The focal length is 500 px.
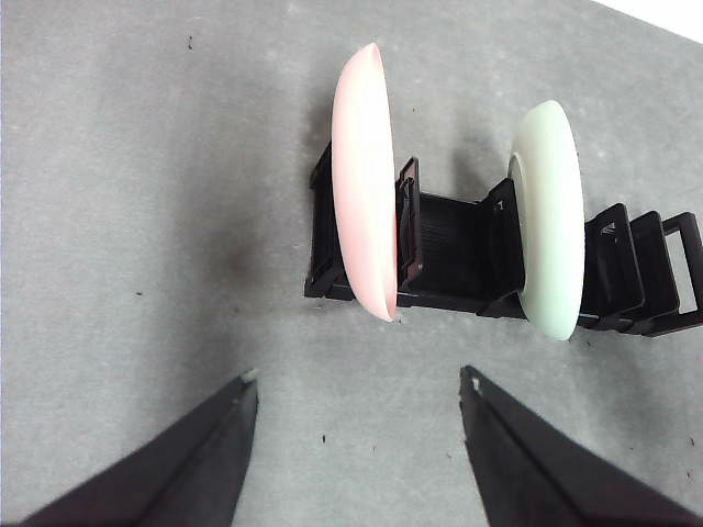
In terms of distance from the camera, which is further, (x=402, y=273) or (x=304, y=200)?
(x=304, y=200)

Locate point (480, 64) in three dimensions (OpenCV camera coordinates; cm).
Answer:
(14.7, -24.4, 61.0)

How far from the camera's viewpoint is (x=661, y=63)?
753 millimetres

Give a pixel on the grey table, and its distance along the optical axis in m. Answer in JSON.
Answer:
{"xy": [132, 220], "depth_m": 0.399}

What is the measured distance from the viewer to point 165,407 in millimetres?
362

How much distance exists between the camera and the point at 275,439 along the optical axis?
380 mm

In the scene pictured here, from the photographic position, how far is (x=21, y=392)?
0.335 metres

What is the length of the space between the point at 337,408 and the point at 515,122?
0.401 m

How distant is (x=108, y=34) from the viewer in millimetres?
449

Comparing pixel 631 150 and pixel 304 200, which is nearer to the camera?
pixel 304 200

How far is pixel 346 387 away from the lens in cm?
41.3

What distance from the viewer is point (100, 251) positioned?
383mm

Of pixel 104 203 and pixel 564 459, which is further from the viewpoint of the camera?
pixel 104 203

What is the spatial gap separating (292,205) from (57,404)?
0.236 m

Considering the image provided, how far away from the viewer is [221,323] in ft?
1.298

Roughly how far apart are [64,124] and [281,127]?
18.1cm

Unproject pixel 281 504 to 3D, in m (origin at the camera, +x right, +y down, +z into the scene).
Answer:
(-0.057, 0.176, 0.366)

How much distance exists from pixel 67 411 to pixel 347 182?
0.247 m
